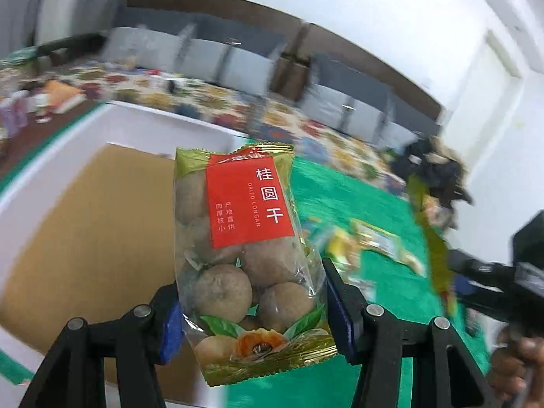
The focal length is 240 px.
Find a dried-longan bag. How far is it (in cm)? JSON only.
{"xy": [250, 281], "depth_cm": 8.7}
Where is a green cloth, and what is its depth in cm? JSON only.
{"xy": [304, 404], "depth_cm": 23.6}
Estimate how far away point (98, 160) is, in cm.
42.4
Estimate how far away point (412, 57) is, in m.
1.248
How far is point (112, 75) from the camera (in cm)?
95.2
